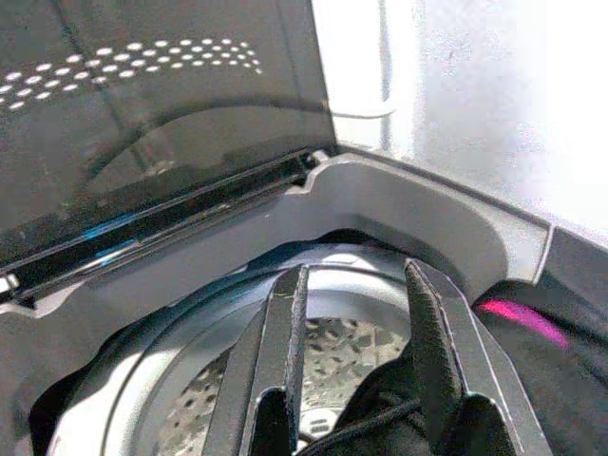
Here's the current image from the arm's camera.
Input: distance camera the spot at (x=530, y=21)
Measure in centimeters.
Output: 60.0 cm
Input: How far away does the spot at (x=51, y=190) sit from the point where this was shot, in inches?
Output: 13.3 in
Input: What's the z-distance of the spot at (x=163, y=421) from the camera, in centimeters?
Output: 44.4 cm
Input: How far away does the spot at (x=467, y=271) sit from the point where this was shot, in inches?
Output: 14.2 in
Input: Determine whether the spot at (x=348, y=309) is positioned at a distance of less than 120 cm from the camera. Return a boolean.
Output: true
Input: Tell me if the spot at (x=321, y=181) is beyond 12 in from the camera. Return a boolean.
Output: true
